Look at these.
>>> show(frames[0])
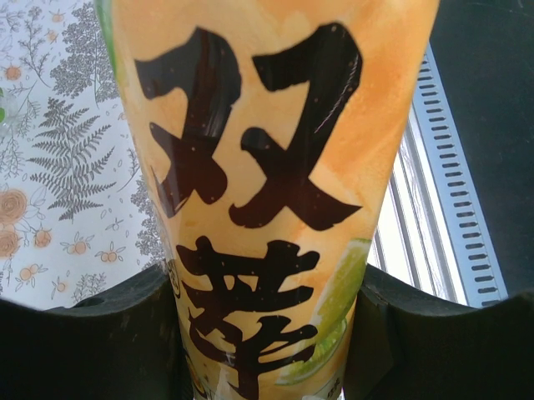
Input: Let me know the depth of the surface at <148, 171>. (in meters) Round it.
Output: 0.06 metres.
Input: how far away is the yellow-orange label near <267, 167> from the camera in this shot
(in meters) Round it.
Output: 0.06 metres.
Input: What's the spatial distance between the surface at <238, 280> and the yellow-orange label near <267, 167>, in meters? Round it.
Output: 0.03 metres.
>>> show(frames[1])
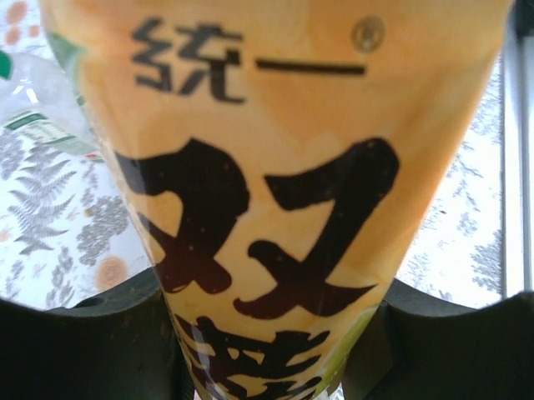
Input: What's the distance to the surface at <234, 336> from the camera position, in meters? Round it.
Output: 0.07 metres.
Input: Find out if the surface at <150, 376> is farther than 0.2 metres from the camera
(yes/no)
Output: No.
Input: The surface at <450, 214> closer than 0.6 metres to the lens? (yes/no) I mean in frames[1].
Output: Yes.
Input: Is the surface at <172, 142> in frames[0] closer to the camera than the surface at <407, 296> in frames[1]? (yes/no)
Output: Yes.
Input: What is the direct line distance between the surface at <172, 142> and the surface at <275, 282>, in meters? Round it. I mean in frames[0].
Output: 0.03 metres.
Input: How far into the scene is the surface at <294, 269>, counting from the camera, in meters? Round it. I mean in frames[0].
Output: 0.07 metres.
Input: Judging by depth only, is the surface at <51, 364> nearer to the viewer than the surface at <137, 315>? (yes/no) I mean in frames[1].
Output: Yes.
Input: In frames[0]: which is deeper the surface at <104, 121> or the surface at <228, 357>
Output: The surface at <104, 121>.
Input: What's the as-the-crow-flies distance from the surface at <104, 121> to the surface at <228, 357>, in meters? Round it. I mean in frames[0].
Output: 0.37 metres.
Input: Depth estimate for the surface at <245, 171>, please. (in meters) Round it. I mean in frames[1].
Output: 0.05 metres.
